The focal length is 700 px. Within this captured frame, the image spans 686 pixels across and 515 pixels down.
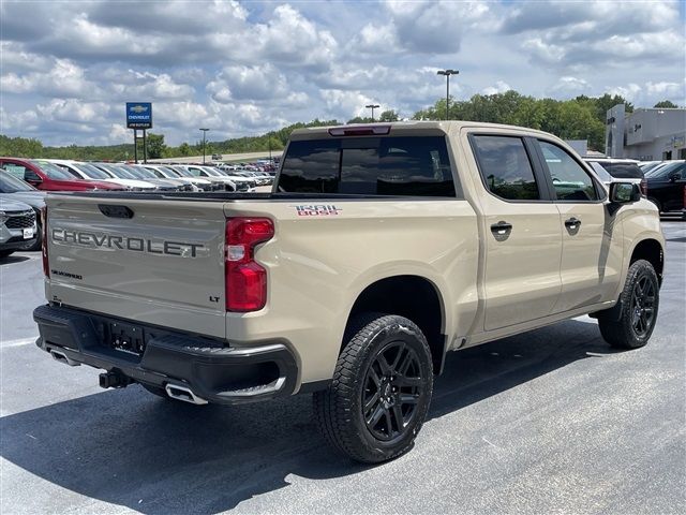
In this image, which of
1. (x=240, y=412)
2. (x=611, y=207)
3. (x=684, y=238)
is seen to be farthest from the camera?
(x=684, y=238)

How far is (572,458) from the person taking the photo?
4113 mm

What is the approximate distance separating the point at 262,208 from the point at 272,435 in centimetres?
182

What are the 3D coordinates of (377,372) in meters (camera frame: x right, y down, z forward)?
(0.20, 0.66, 4.02)

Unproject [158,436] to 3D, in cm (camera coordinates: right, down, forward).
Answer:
(-120, 116, 455)

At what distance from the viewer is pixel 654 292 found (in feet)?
21.8

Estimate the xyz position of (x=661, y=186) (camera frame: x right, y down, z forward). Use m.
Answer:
(9.52, -2.13, 20.92)

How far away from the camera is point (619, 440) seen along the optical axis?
4375 millimetres

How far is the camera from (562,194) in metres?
5.54

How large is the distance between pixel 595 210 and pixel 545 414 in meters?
1.87

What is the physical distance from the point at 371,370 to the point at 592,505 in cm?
132

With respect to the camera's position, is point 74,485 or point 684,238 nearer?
point 74,485

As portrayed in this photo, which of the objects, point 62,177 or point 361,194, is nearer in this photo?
point 361,194

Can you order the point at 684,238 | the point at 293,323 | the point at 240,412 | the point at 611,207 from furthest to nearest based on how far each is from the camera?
the point at 684,238, the point at 611,207, the point at 240,412, the point at 293,323

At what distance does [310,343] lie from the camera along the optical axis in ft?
11.8

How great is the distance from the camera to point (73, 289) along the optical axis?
4.22 metres

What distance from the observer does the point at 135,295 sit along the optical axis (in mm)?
3816

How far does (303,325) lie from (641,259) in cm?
444

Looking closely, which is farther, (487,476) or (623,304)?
(623,304)

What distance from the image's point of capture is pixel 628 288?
6.27 metres

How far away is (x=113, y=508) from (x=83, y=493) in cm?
29

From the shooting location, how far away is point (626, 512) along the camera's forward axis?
3.49 m

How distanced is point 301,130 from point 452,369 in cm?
236
